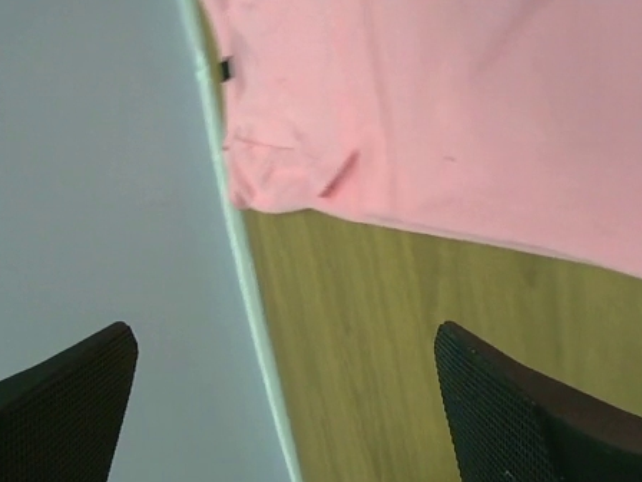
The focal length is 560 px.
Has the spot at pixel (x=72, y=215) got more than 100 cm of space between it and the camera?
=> no
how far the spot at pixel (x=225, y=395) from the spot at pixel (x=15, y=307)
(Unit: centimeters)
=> 21.5 cm
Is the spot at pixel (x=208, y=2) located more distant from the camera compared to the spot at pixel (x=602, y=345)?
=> yes
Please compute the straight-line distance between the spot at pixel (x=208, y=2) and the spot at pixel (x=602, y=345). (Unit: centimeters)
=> 37.2 cm
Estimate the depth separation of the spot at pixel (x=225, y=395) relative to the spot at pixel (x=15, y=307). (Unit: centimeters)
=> 10.0 cm
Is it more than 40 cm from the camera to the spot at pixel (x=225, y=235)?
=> yes
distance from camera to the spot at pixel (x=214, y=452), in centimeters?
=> 55.8 cm
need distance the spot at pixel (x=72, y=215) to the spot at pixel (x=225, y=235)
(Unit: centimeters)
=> 14.3 cm
